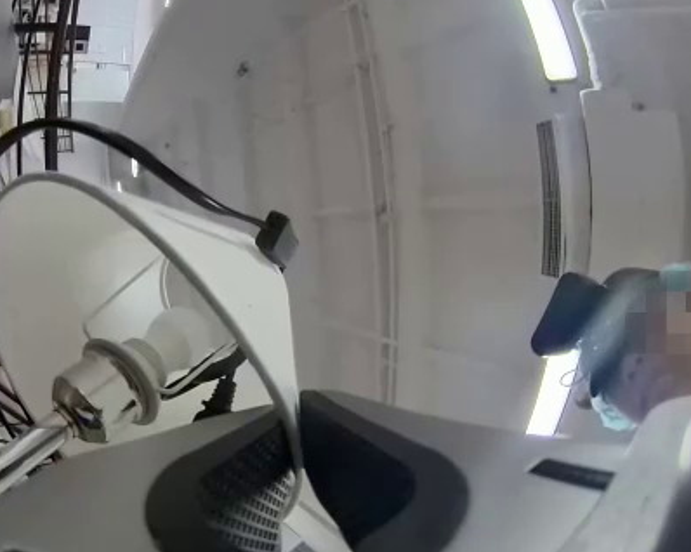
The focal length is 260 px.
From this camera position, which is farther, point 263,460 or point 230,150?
point 230,150

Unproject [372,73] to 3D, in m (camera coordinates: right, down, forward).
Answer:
(0.340, -1.888, 2.143)

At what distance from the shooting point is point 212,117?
3192 mm

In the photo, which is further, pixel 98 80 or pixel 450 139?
pixel 98 80

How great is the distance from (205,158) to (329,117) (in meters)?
2.297

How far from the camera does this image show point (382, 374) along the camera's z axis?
9.440 ft

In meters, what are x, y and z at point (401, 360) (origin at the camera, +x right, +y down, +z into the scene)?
(0.601, 0.867, 2.713)

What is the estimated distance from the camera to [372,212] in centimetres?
252.8

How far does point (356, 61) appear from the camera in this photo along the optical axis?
7.076 ft

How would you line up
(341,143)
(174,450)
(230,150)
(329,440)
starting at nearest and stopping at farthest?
(174,450)
(329,440)
(341,143)
(230,150)

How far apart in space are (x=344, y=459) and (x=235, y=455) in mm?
35

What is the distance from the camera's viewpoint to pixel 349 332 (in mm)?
2995

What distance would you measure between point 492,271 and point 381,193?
1176 mm

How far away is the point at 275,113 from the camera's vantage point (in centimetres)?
272.5

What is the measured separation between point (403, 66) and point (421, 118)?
20.43 inches

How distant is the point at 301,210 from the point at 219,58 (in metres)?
2.695

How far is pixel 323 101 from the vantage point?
8.042ft

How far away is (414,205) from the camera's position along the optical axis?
2317mm

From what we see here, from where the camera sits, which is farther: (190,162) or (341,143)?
(190,162)

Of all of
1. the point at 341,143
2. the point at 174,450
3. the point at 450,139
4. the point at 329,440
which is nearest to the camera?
the point at 174,450

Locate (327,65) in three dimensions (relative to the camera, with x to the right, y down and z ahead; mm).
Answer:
(-84, -2200, 2305)

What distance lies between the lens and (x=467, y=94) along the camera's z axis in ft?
6.044

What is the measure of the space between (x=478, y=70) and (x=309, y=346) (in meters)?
3.428
